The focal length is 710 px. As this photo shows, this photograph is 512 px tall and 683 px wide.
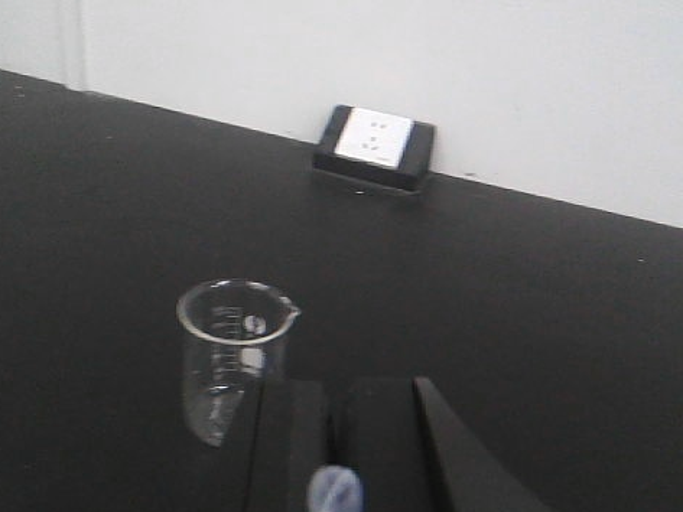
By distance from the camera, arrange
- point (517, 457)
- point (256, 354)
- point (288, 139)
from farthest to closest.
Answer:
point (288, 139), point (517, 457), point (256, 354)

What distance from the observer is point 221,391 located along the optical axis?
1.552 feet

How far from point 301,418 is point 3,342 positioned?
53.1cm

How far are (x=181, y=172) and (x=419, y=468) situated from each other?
838 mm

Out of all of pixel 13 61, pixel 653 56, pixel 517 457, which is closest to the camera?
pixel 517 457

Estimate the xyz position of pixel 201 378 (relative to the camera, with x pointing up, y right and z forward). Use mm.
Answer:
(-82, -93, 474)

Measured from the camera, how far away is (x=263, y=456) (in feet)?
0.320

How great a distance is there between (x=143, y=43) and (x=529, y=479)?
0.852 meters

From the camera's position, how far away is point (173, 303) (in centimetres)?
64.1

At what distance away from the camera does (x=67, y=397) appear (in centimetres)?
52.2

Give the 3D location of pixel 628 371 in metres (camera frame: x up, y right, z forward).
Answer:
(-0.103, 0.255, 0.640)

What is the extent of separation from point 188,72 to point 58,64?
0.759 feet

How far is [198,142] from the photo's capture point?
39.21 inches

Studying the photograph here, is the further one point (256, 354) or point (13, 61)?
point (13, 61)

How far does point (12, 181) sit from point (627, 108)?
74.8 cm

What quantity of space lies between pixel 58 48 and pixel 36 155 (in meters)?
0.307

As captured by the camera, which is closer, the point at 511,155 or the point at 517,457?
the point at 517,457

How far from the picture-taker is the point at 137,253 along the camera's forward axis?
71.1 cm

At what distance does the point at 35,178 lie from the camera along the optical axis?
0.834 meters

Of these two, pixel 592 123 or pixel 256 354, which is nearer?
pixel 256 354

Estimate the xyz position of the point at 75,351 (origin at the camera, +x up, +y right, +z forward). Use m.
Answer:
(-0.076, -0.211, 0.568)

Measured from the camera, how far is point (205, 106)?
1082mm

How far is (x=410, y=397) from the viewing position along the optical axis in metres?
0.115
